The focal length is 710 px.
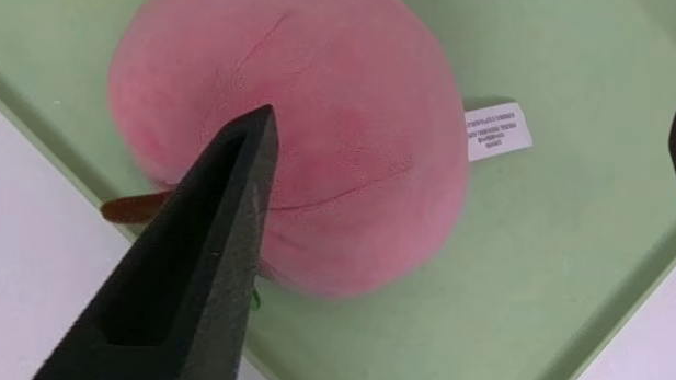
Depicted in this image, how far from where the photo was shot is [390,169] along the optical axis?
0.211 meters

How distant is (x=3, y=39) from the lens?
0.284 meters

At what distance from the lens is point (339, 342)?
0.288 meters

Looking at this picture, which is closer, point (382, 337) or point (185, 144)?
point (185, 144)

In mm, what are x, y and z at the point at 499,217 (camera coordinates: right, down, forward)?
(68, 11, 295)

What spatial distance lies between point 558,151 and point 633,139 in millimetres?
36

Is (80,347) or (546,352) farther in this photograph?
(546,352)

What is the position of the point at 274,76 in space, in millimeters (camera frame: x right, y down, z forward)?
(-17, -32, 202)

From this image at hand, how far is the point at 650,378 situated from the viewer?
299 millimetres

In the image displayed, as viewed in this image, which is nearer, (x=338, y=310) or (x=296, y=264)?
(x=296, y=264)

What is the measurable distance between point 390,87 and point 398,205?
0.036 m

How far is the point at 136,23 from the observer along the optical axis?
221mm

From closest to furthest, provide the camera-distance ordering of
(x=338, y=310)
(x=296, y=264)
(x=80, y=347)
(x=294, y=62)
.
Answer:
(x=80, y=347), (x=294, y=62), (x=296, y=264), (x=338, y=310)

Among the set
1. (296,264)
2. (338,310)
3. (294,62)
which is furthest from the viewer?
(338,310)

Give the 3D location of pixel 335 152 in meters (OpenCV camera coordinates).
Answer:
(0.000, -0.011, 0.205)

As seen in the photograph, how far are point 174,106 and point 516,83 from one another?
154 millimetres

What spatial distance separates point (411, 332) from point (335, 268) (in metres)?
0.080

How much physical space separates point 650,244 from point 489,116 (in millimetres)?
91

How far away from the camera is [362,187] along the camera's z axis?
0.685 ft

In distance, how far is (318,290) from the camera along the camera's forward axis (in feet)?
0.767

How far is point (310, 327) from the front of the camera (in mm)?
288

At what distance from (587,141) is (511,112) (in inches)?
1.46

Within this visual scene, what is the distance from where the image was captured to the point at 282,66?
202mm
